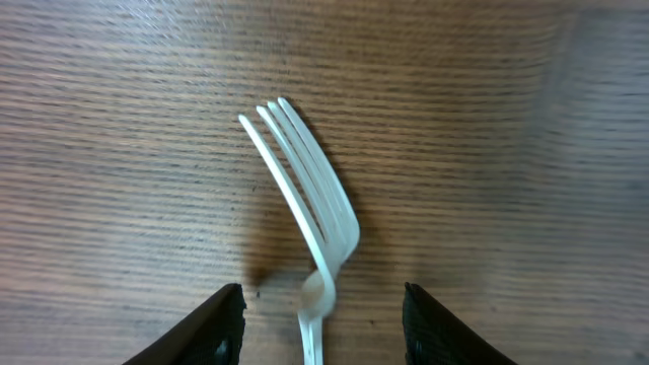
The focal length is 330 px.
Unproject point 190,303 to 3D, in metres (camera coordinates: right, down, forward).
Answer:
(-0.044, 0.040, 0.108)

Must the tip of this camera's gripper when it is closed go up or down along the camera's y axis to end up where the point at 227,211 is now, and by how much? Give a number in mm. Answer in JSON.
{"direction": "up", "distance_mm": 26}

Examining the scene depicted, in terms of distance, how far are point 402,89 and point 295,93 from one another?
0.027m

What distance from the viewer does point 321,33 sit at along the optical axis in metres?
0.078

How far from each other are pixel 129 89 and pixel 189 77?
0.053ft

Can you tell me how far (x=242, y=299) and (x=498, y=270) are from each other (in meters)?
0.079

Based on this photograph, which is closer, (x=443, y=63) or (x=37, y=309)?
(x=443, y=63)

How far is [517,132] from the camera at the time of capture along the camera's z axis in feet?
0.281

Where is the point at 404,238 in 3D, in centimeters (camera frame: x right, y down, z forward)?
(2.4, 1.6, 9.8)

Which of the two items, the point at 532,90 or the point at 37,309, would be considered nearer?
the point at 532,90

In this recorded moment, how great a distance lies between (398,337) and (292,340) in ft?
0.119

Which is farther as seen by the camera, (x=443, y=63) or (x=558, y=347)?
(x=558, y=347)

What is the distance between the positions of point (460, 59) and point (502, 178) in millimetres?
35

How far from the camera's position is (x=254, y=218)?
96mm

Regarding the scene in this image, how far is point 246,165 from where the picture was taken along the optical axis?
0.090 metres

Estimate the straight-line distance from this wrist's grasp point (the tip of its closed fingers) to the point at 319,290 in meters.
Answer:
0.008

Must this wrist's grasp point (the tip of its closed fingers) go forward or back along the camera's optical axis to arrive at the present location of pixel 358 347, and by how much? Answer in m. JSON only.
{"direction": "forward", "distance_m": 0.019}

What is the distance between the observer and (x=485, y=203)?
0.093 metres

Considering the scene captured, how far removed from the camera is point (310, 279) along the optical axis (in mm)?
103

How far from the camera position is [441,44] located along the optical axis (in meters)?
0.078

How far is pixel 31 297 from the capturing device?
0.356 ft

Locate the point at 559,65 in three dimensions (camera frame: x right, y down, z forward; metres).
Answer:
(0.057, -0.029, 0.079)

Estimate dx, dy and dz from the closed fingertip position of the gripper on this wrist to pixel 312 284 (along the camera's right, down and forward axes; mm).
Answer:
(-3, -2, 8)

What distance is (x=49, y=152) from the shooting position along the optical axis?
90 millimetres

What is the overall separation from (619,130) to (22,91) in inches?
6.10
